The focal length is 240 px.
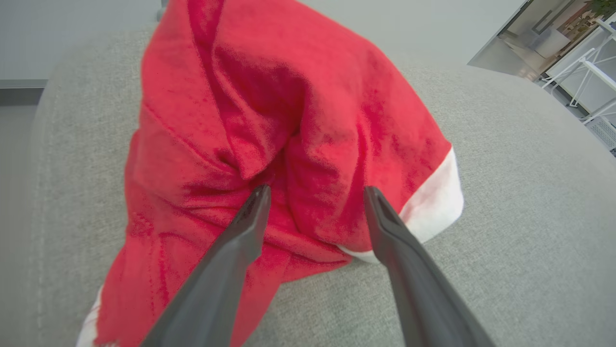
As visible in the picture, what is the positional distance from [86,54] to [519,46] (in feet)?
13.876

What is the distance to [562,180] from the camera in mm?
265

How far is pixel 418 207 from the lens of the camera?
0.125 meters

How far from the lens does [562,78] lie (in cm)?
227.7

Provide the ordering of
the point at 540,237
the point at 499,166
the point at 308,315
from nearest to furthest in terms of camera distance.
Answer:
the point at 308,315
the point at 540,237
the point at 499,166

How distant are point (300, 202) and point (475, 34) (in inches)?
37.36

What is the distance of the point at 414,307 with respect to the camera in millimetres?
61

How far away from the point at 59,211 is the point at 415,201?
16.9cm

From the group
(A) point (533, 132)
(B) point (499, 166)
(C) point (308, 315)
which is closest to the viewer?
(C) point (308, 315)

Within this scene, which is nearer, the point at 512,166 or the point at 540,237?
the point at 540,237

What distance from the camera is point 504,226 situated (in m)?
0.182

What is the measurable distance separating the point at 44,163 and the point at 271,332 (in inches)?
5.41

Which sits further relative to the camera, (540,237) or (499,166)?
(499,166)

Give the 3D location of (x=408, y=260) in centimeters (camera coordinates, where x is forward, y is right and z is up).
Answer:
(7.0, 3.0, -2.7)

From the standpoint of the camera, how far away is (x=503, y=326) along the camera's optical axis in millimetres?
135

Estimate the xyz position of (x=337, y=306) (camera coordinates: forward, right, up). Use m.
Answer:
(0.114, 0.015, -0.065)

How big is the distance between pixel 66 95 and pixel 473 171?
0.987ft

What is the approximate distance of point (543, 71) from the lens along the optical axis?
8.381 feet

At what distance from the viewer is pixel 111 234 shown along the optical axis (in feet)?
0.325

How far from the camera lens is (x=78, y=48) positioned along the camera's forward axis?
15.1 centimetres

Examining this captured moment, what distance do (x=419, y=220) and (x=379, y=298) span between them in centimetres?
4.6

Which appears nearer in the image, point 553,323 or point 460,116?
point 553,323

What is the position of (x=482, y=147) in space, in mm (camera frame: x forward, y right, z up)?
(236, 178, 26)
